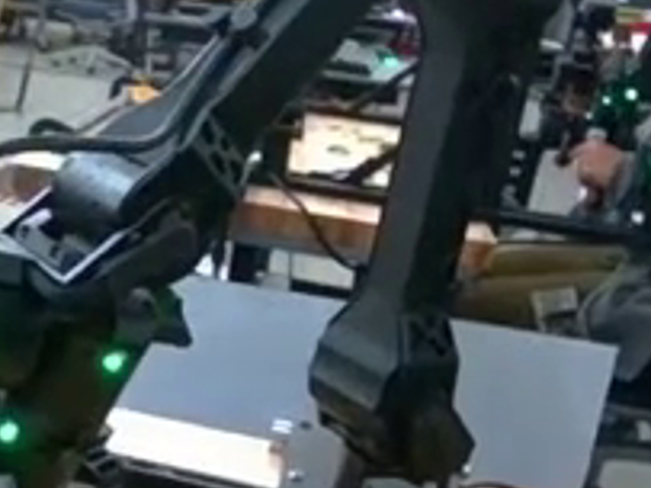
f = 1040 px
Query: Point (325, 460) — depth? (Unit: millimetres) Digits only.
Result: 721
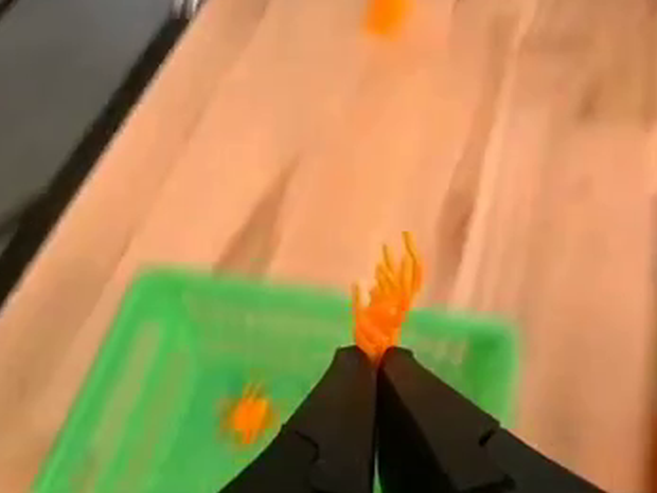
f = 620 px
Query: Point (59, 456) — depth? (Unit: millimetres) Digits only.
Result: 211
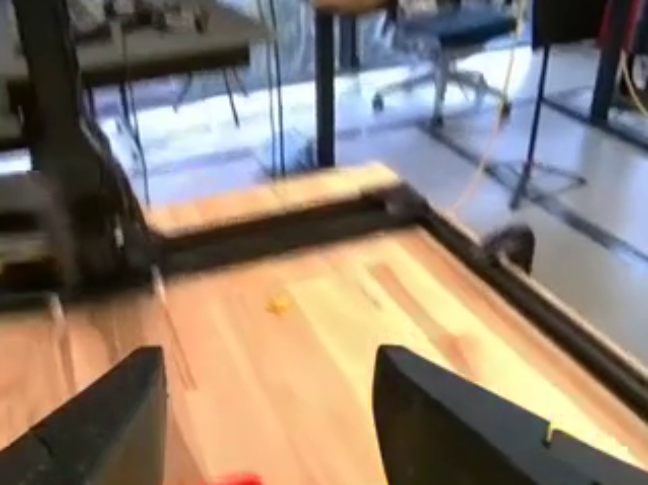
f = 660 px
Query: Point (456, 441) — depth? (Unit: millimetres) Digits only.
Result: 80
